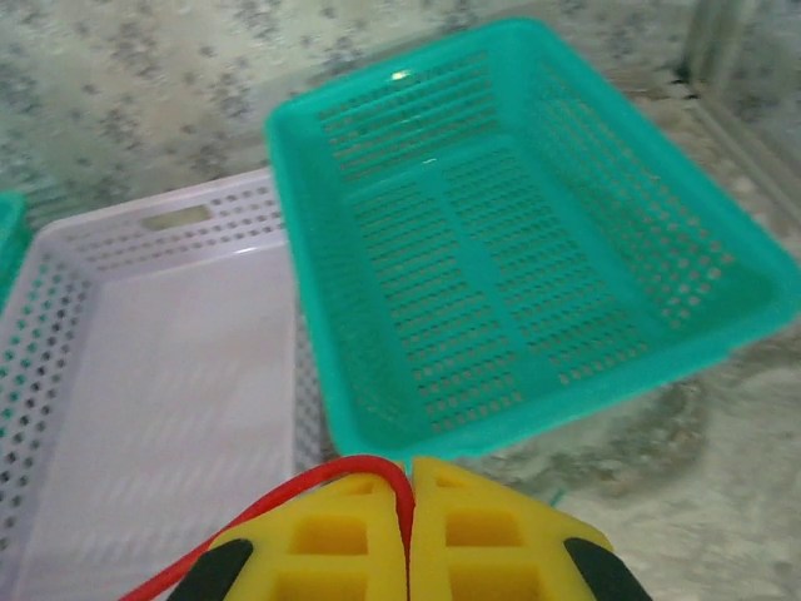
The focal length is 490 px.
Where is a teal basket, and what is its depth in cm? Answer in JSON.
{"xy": [501, 276], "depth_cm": 41.2}
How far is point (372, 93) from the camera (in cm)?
44.5
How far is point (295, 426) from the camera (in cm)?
29.6
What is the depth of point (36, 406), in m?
0.401
